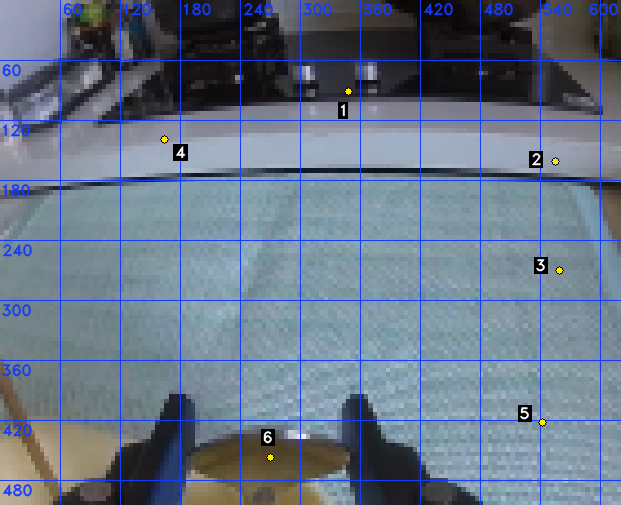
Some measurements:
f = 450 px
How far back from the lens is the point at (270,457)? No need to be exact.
Approx. 0.10 m
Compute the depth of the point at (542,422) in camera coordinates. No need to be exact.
Approx. 0.27 m
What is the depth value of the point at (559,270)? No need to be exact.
Approx. 0.37 m
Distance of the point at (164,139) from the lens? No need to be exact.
Approx. 0.54 m
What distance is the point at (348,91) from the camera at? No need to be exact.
Approx. 0.57 m
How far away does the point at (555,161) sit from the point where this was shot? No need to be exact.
Approx. 0.46 m
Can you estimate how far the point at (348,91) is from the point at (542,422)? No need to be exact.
Approx. 0.46 m
